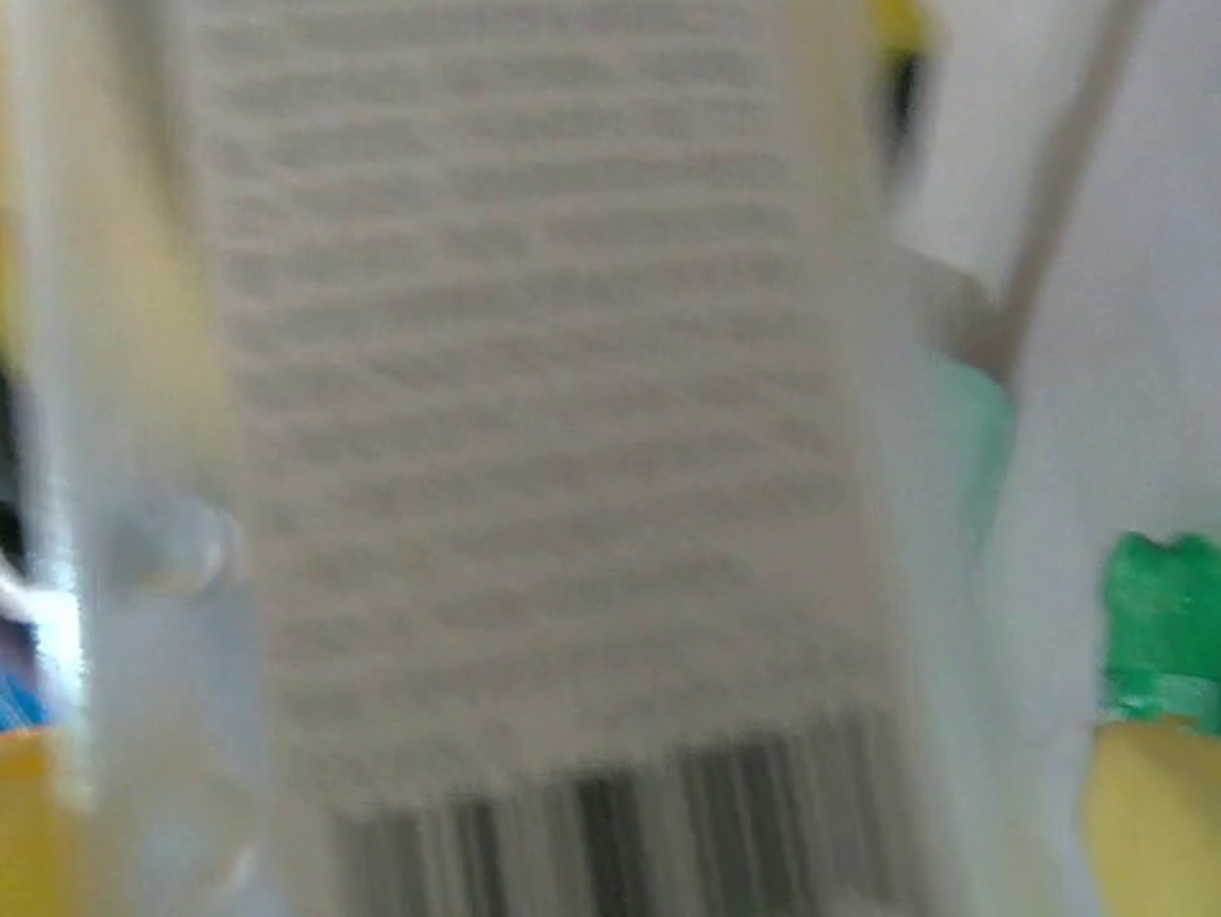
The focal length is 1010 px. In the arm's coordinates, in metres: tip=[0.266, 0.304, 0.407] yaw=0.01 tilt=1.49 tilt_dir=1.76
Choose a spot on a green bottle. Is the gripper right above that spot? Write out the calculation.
Green bottle: at (1163, 624)
Spot straight below the gripper: right of the image
Error right in the image: about -0.155 m
Error up in the image: about 0.249 m
Image right, in the arm's axes = (cos(yaw), sin(yaw)) = (cos(0.01), sin(0.01)) = (1.000, 0.010)
Image up, in the arm's axes = (-sin(yaw), cos(yaw)) = (-0.010, 1.000)
Move = error right * image right + error up * image up = -0.155 * (1.000, 0.010) + 0.249 * (-0.010, 1.000) = (-0.157, 0.247) m
Target = tip + move = (0.266, 0.304) + (-0.157, 0.247) = (0.109, 0.551) m
Length of the move = sqrt((-0.157)^2 + 0.247^2) = 0.293 m
Lined up (within 0.02 m)? 0.293 >= 0.02, so no
